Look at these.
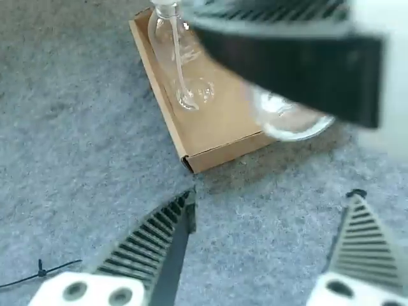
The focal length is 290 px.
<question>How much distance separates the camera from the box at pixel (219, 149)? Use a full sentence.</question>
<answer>From where the picture was taken, the box at pixel (219, 149) is about 21.2 cm away.</answer>
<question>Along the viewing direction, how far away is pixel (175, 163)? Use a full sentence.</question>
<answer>Looking through the camera, pixel (175, 163) is about 25.1 cm away.</answer>
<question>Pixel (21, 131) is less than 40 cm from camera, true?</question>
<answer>yes</answer>
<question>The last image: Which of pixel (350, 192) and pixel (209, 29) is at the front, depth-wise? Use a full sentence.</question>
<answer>Of pixel (209, 29) and pixel (350, 192), the one nearer the lens is pixel (209, 29).</answer>
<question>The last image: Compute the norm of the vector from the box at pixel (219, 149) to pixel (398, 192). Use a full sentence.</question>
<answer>The straight-line distance between the box at pixel (219, 149) and pixel (398, 192) is 13.8 cm.</answer>
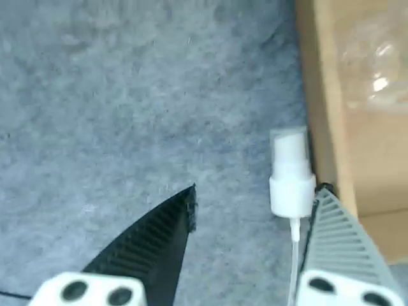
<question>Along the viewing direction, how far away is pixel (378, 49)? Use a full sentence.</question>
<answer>Pixel (378, 49) lies at roughly 13.2 cm from the camera.</answer>
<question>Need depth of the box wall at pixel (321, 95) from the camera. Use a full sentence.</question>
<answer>The picture puts the box wall at pixel (321, 95) at a depth of 10.8 cm.</answer>
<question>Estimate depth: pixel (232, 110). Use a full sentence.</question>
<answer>The camera sees pixel (232, 110) at a depth of 14.7 cm.</answer>
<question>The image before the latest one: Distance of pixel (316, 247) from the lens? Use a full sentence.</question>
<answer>Pixel (316, 247) appears at a camera distance of 21.2 cm.</answer>
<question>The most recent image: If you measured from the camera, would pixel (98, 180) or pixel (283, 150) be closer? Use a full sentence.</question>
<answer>Looking at pixel (98, 180) and pixel (283, 150), what sits nearer the lens is pixel (283, 150).</answer>
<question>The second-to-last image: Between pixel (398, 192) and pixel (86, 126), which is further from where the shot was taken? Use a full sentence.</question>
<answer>Measured from the camera, the farther of pixel (86, 126) and pixel (398, 192) is pixel (86, 126).</answer>
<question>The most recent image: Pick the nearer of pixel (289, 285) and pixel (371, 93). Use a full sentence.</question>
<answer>Of pixel (289, 285) and pixel (371, 93), the lower depth value goes to pixel (371, 93).</answer>
